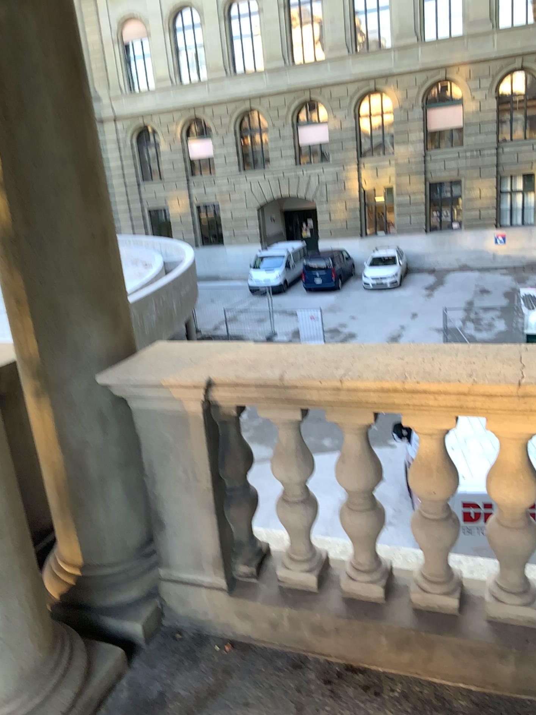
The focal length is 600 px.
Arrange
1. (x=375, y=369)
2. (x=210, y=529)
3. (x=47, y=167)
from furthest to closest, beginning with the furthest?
(x=210, y=529) → (x=47, y=167) → (x=375, y=369)

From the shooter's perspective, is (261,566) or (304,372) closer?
(304,372)

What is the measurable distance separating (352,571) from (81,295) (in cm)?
128

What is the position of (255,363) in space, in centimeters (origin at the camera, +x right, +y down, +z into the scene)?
(-4, 2, 184)

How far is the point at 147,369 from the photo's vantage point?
1956 millimetres

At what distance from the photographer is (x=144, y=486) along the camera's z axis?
7.19ft

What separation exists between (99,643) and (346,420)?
3.79 ft

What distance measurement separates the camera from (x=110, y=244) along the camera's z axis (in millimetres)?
2072

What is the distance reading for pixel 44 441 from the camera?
2206 mm

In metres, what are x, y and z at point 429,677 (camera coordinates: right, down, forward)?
(0.50, 0.99, 1.89)

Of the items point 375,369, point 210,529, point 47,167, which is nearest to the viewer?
point 375,369

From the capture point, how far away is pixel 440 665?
1.87 m

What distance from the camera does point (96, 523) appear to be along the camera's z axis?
2.20 meters

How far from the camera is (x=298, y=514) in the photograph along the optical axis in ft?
6.62

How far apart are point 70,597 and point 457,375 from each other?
1.60 m

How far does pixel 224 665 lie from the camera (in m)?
2.03

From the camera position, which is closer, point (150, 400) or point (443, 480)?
point (443, 480)

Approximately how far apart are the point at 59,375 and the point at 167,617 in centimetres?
99

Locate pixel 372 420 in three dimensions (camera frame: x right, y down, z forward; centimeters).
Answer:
(32, 19, 184)

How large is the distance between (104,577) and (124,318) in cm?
96

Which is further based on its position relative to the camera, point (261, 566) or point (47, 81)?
point (261, 566)

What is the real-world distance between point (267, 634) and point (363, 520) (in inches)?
22.2

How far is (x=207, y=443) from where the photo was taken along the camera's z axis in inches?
78.1
